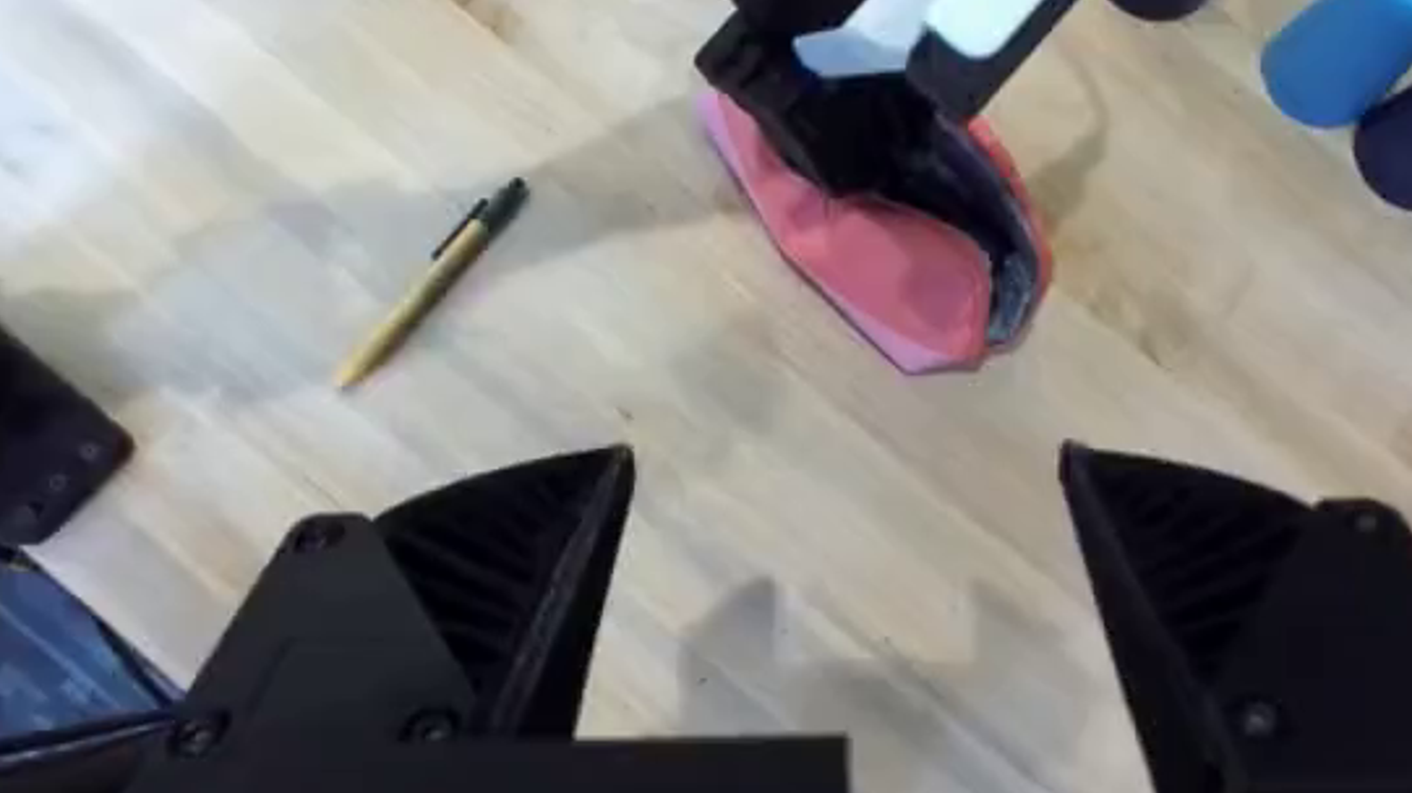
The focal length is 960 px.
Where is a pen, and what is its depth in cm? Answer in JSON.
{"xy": [434, 285], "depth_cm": 51.3}
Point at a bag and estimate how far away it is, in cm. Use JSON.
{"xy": [886, 256], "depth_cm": 48.2}
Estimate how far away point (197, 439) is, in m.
0.493
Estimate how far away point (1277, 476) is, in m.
0.539
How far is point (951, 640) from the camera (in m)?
0.504
